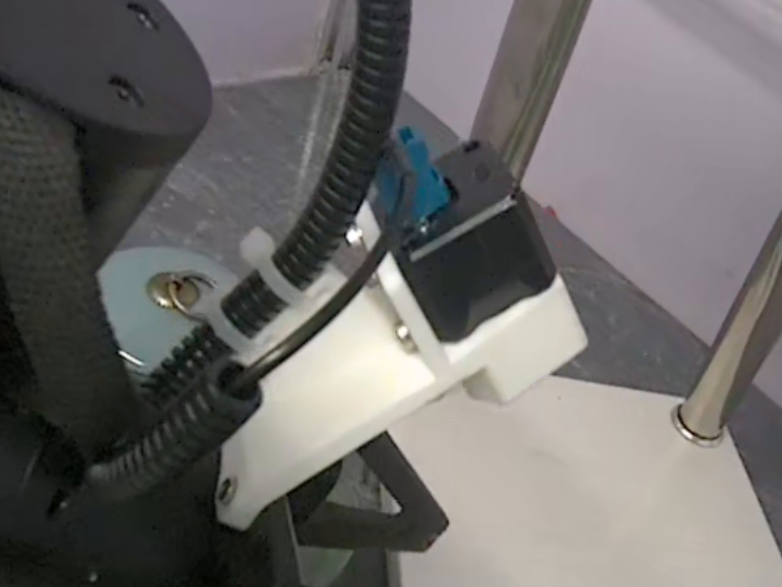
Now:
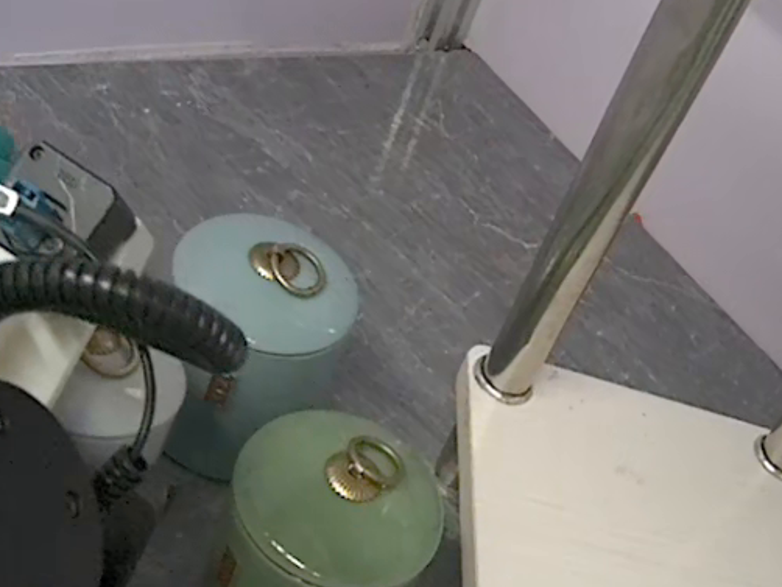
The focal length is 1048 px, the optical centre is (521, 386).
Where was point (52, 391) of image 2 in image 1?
out of view
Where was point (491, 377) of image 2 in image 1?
hidden
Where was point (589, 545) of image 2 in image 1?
[511, 528]
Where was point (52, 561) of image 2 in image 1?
moved
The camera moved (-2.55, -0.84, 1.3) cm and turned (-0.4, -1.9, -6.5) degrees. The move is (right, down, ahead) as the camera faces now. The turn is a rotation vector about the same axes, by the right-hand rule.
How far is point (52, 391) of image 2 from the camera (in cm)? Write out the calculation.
Match in image 1: out of view, so can't triangulate
Estimated depth ≈ 27.2 cm
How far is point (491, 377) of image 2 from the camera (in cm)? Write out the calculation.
Match in image 1: hidden, so can't triangulate
Estimated depth ≈ 50.0 cm
